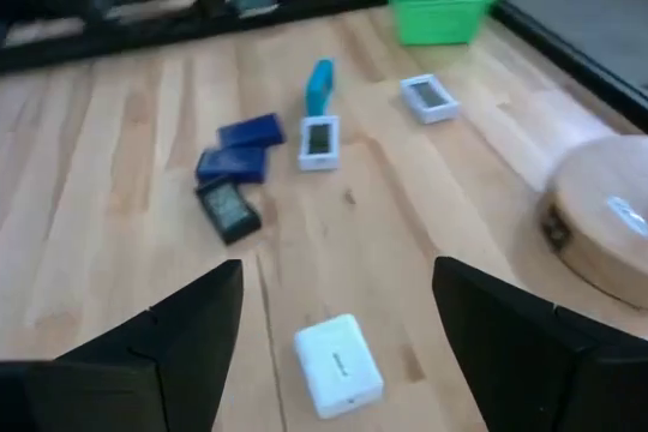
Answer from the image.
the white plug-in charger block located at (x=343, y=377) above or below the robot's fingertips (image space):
below
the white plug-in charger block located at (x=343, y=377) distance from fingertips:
4.8 inches
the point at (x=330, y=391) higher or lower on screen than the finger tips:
lower
